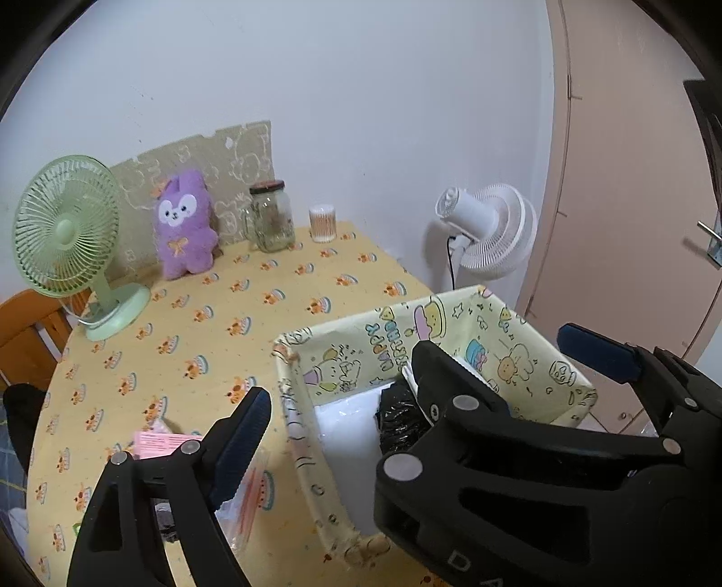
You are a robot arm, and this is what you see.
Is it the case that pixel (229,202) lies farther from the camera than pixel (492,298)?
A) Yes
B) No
A) Yes
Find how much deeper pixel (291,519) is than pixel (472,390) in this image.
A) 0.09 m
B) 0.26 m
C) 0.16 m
A) 0.09 m
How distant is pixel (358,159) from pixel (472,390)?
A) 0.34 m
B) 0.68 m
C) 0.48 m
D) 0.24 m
B) 0.68 m
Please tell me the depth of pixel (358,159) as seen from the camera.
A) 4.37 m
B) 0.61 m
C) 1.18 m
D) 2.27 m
B) 0.61 m
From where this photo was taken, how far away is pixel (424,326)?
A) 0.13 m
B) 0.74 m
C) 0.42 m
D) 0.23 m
D) 0.23 m
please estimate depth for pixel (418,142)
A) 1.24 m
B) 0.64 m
B) 0.64 m
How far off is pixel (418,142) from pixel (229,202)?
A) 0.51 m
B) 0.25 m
A) 0.51 m
